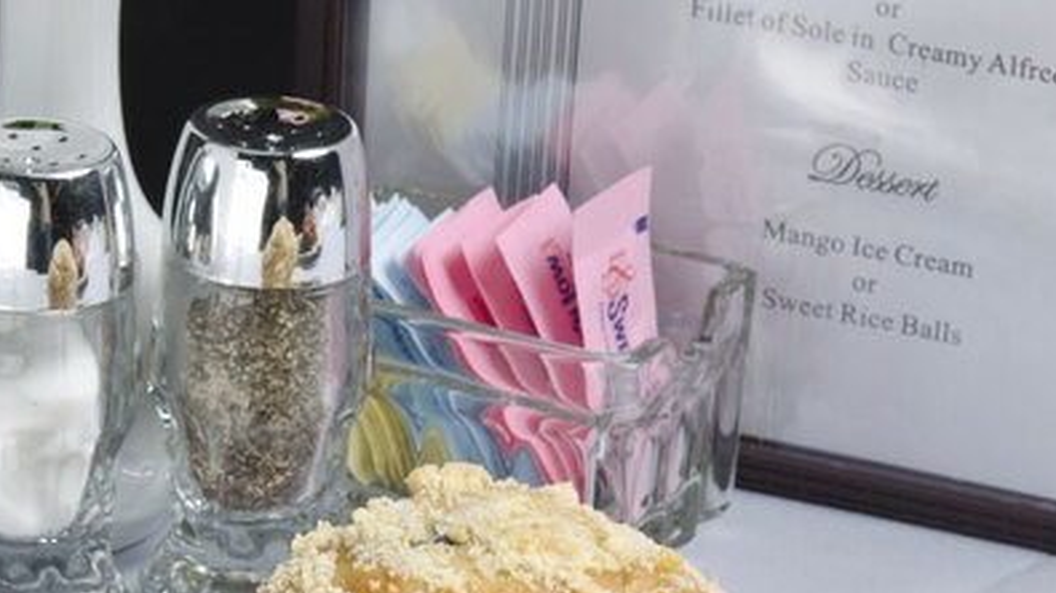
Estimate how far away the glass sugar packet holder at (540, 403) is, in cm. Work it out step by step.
Opposite edges: (362, 403), (743, 401)
True size ~ 6.7 cm
Apparent size = sqrt((743 - 362)**2 + (403 - 401)**2) = 381 px
Focal length ~ 5170 px
Distance from the camera = focal length * true size / apparent size = 5170 * 6.7 / 381 = 90.9 cm
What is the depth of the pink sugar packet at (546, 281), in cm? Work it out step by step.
Opposite edges: (549, 186), (565, 403)
True size ~ 3.9 cm
Apparent size = sqrt((565 - 549)**2 + (403 - 186)**2) = 218 px
Distance from the camera = focal length * true size / apparent size = 5170 * 3.9 / 218 = 92.5 cm
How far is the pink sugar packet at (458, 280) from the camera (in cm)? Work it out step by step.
Opposite edges: (486, 190), (502, 389)
True size ~ 3.6 cm
Apparent size = sqrt((502 - 486)**2 + (389 - 190)**2) = 200 px
Distance from the camera = focal length * true size / apparent size = 5170 * 3.6 / 200 = 93.1 cm
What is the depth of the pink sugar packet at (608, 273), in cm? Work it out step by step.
Opposite edges: (618, 180), (625, 354)
True size ~ 3.1 cm
Apparent size = sqrt((625 - 618)**2 + (354 - 180)**2) = 174 px
Distance from the camera = focal length * true size / apparent size = 5170 * 3.1 / 174 = 92.1 cm
